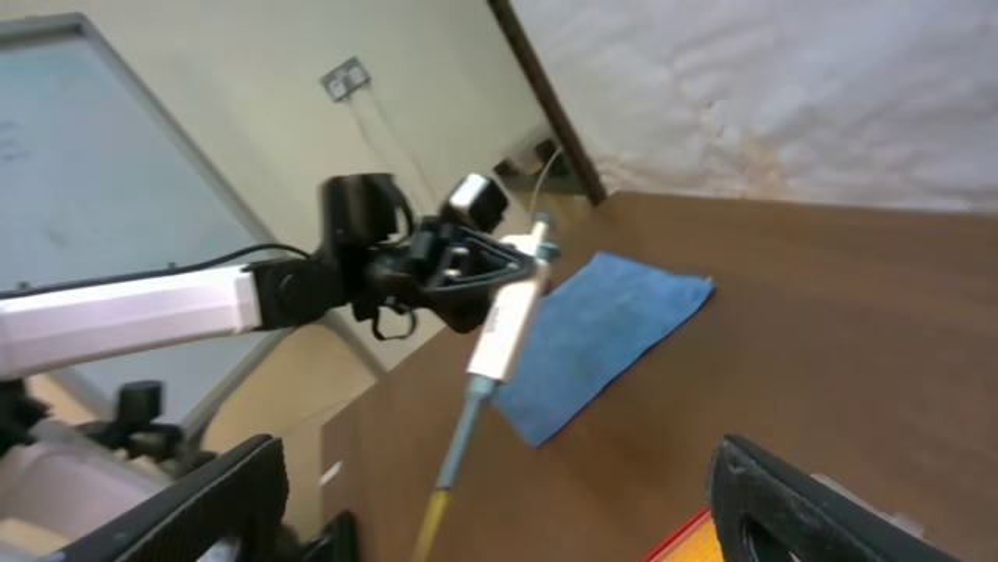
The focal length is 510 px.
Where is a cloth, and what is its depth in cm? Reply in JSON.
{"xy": [618, 306], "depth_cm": 73.8}
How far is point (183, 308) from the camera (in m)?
0.411
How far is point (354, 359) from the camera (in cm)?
172.9
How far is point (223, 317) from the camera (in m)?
0.422
